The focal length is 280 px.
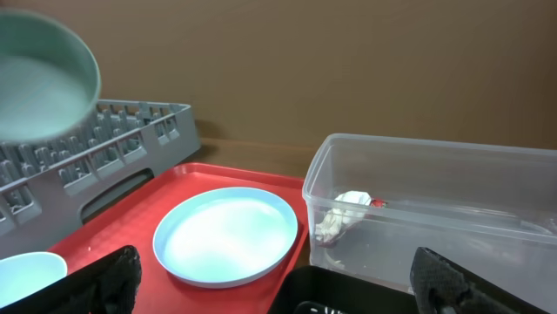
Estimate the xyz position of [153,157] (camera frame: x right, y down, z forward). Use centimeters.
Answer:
(-23.1, 0.2, 53.2)

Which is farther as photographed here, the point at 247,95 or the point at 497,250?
the point at 247,95

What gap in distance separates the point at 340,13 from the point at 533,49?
31.5 cm

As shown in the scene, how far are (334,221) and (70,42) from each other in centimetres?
34.2

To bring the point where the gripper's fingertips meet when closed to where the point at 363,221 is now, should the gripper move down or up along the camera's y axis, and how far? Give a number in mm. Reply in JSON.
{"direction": "down", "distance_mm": 26}

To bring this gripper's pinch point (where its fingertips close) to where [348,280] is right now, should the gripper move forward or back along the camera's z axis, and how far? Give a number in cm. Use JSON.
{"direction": "forward", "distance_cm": 16.8}

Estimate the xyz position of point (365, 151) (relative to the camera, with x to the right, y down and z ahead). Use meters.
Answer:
(0.131, -0.007, 0.411)

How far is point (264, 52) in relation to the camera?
1.943 feet

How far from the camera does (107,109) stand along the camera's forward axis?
2.400 feet

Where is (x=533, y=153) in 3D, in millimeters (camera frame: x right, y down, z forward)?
(319, -4, 347)

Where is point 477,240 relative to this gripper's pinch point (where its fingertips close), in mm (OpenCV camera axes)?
(171, 37, 143)

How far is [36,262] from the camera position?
0.970 feet

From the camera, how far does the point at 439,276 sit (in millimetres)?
79

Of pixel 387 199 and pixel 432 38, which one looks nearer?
pixel 387 199

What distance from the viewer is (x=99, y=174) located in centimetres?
43.3

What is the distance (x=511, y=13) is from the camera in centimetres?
43.8

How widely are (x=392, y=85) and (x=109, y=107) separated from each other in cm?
68.8

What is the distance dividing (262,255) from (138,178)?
29.0cm

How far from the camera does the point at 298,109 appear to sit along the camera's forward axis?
2.040 ft

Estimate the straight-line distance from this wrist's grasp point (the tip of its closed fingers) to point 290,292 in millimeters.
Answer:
202

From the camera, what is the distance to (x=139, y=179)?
506 millimetres

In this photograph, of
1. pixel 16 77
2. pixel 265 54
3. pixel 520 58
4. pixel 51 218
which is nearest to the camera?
pixel 16 77

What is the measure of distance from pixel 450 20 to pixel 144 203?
588 millimetres

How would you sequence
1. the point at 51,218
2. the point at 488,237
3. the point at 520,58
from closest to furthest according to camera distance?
the point at 488,237
the point at 51,218
the point at 520,58

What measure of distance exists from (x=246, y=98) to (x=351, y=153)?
0.319 metres

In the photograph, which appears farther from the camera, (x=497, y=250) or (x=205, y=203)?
(x=205, y=203)

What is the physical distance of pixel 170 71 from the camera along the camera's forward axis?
27.02 inches
